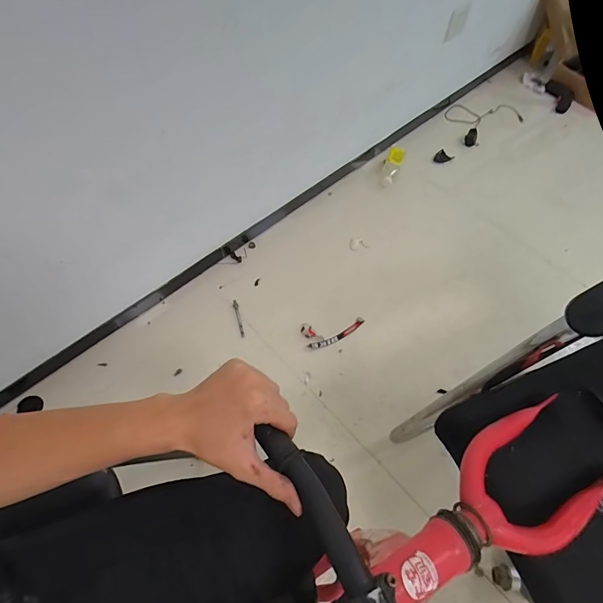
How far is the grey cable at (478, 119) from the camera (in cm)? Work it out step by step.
Opposite edges: (444, 117), (523, 118)
Physical size ≈ 29.9 cm
Size in pixels = √((523 - 444)² + (118 - 117)²) = 79 px
Focal length ≈ 390 px
Distance = focal length × physical size / size in pixels = 390 × 29.9 / 79 = 147.6 cm
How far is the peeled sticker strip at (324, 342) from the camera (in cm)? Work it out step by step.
Opposite edges: (300, 330), (364, 322)
Physical size ≈ 17.2 cm
Size in pixels = √((364 - 300)² + (330 - 322)²) = 64 px
Distance = focal length × physical size / size in pixels = 390 × 17.2 / 64 = 104.8 cm
